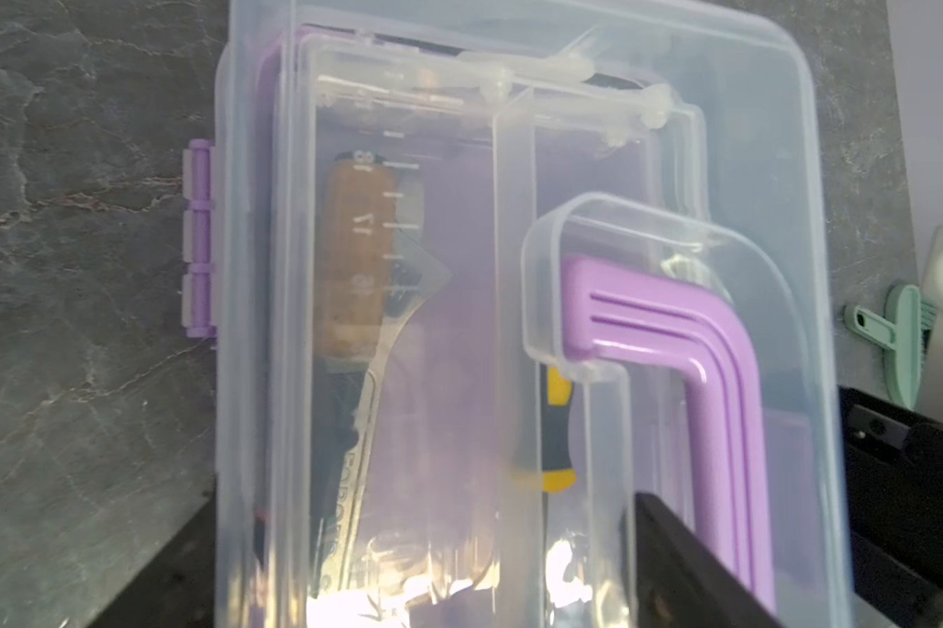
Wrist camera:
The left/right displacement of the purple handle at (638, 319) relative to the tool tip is 5 centimeters right.
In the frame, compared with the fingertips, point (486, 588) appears lower.
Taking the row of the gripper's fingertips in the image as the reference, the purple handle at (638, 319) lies above it.
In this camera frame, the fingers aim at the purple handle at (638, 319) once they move up.
